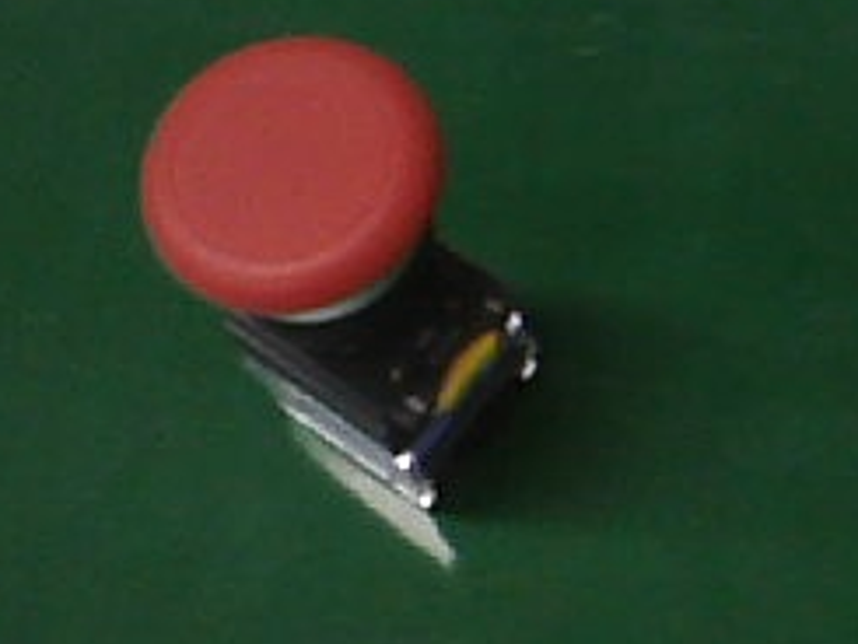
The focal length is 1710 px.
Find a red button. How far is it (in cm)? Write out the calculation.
Pixel: (295, 152)
Endpoints: (145, 176), (443, 176)
Span in pixels = 443 - 145 = 298 px
Actual span ≈ 3.6 cm
Distance = focal length × actual span / span in pixels = 1710 × 3.6 / 298 = 20.7 cm
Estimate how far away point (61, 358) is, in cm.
28.5
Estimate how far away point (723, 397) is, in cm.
26.2
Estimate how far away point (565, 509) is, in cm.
26.0
